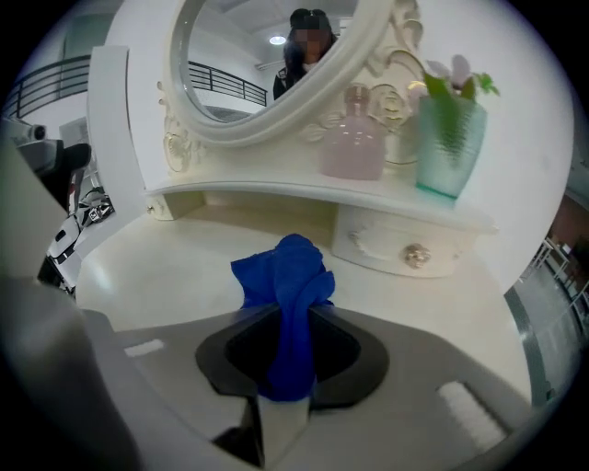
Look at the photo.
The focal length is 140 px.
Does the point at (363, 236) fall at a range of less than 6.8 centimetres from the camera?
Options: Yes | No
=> No
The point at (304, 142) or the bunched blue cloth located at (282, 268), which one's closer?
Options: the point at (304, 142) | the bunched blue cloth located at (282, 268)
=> the bunched blue cloth located at (282, 268)
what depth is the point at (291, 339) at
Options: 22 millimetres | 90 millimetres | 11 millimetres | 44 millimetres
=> 90 millimetres
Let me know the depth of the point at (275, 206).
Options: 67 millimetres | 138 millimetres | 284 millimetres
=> 284 millimetres
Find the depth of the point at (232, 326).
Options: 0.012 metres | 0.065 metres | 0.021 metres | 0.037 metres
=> 0.065 metres
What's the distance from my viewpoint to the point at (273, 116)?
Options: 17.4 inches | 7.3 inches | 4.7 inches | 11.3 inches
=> 7.3 inches
